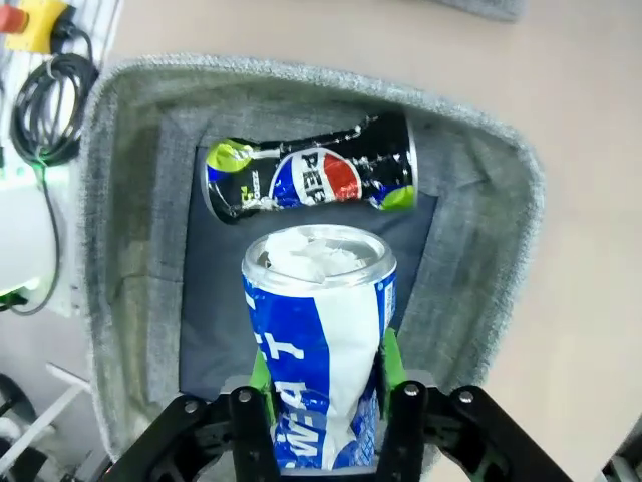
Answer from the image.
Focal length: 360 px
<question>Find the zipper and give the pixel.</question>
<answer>Not in view</answer>
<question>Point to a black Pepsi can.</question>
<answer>(312,176)</answer>
